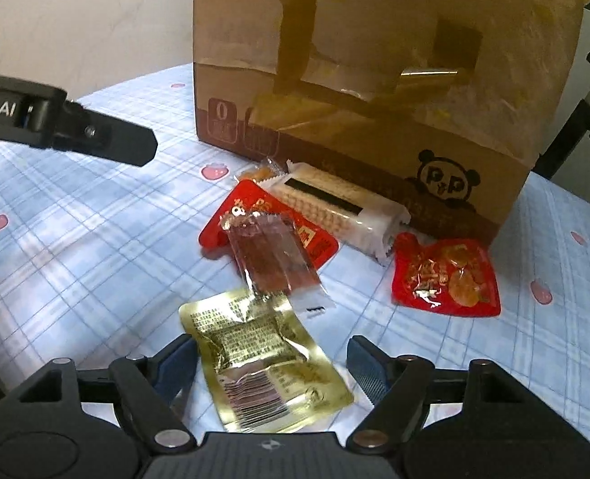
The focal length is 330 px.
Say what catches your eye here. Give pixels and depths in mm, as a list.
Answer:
- white cracker pack (337, 212): 227 mm
- gold foil packet (269, 366): 132 mm
- blue plaid tablecloth (70, 253): 195 mm
- small orange snack (260, 172): 261 mm
- red packet (251, 208): 226 mm
- tall cardboard box (364, 72): 204 mm

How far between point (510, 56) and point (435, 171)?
10.1 cm

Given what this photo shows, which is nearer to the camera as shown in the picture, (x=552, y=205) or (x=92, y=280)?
(x=92, y=280)

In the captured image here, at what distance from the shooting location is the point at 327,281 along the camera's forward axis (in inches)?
8.04

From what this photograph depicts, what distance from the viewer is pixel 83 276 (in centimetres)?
18.3

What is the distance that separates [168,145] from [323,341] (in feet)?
0.826

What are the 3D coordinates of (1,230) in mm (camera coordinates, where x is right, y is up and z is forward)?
(-242, 12, 202)

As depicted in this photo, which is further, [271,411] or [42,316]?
[42,316]

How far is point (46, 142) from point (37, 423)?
0.243 ft

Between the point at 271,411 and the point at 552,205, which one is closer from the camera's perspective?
the point at 271,411

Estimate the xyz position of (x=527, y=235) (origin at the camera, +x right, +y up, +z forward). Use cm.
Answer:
(23.1, 0.7, 27.9)

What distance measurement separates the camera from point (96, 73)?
0.926 metres

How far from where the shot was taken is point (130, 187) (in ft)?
0.844

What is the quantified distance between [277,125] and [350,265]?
0.432ft

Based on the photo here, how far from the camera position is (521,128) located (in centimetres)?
17.2

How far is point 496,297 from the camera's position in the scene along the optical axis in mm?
204

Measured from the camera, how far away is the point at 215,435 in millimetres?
55

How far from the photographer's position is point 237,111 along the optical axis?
0.923 ft
